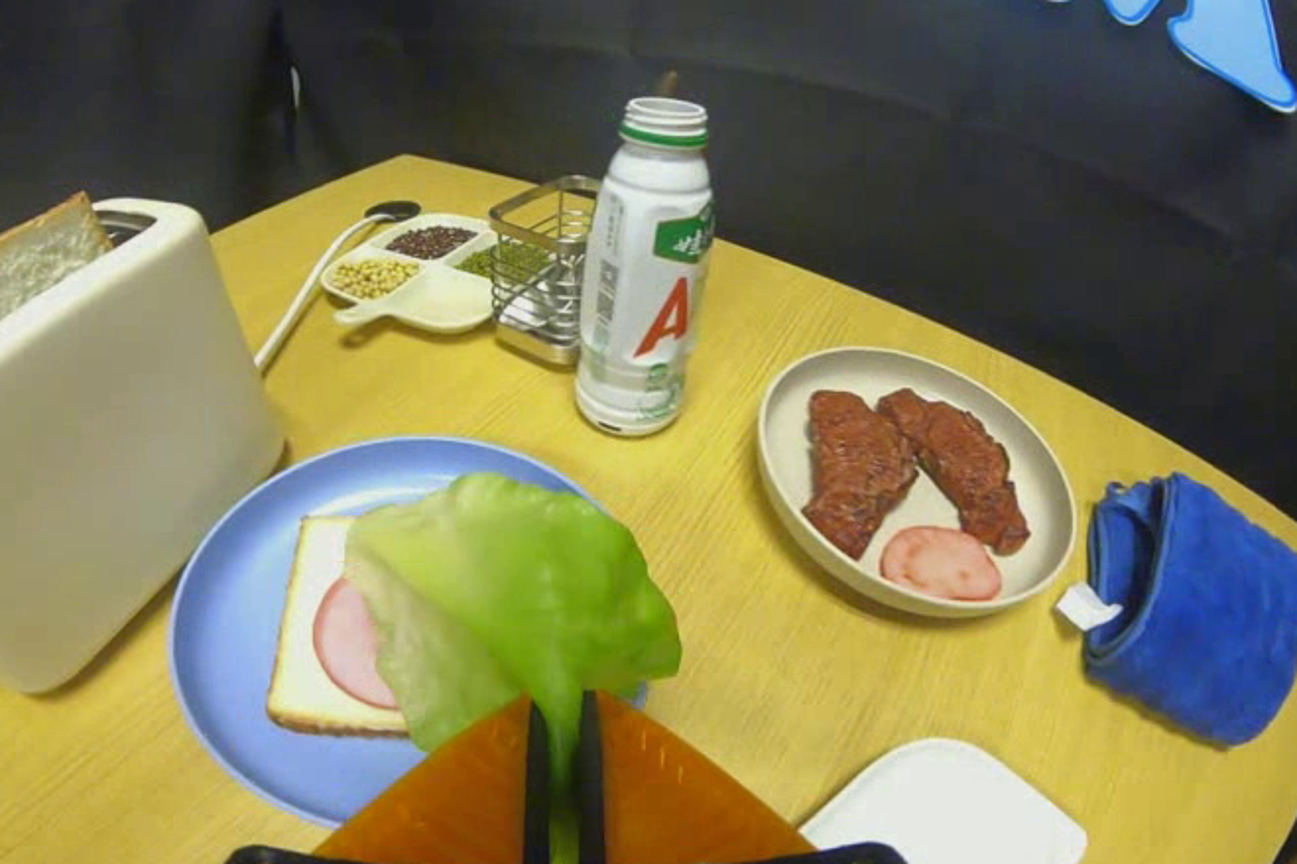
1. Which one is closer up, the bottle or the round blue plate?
The round blue plate
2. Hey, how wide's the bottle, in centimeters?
6cm
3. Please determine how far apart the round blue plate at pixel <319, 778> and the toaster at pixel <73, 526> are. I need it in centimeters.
17cm
